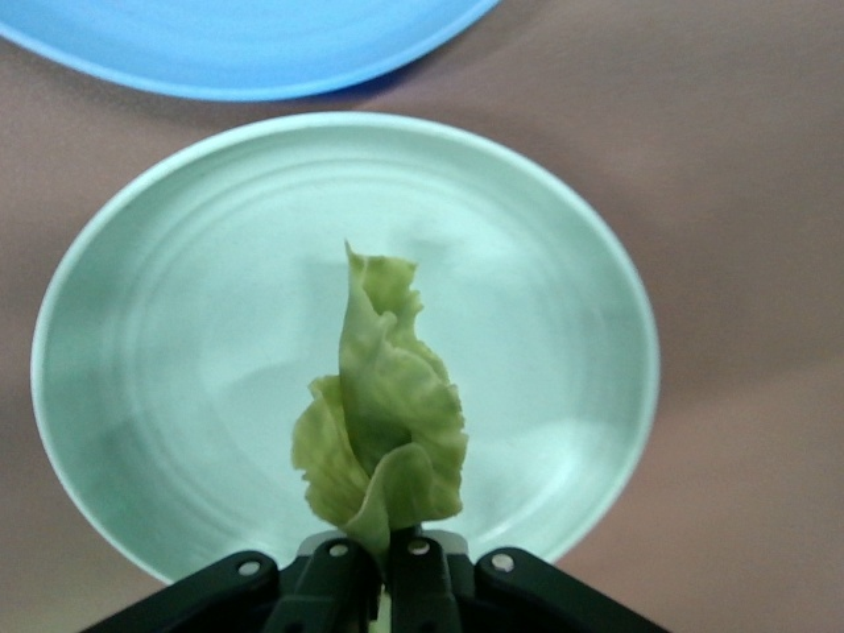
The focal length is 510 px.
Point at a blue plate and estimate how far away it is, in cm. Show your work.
Pixel: (209, 49)
Opposite edges: (33, 50), (430, 50)
Apparent span = 430 - 33 = 397 px
Real span ≈ 9.9 cm
Distance from the camera = focal length × real span / apparent span = 510 × 9.9 / 397 = 12.7 cm
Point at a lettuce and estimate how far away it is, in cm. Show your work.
Pixel: (379, 438)
Opposite edges: (309, 386), (462, 427)
Apparent span = √((462 - 309)² + (427 - 386)²) = 158 px
Real span ≈ 4.1 cm
Distance from the camera = focal length × real span / apparent span = 510 × 4.1 / 158 = 13.2 cm
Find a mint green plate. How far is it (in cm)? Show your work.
Pixel: (191, 315)
Opposite edges: (32, 357), (653, 325)
Apparent span = √((653 - 32)² + (357 - 325)²) = 622 px
Real span ≈ 19.2 cm
Distance from the camera = focal length × real span / apparent span = 510 × 19.2 / 622 = 15.7 cm
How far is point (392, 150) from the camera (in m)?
0.143
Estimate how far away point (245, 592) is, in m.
0.102
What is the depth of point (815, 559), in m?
0.261
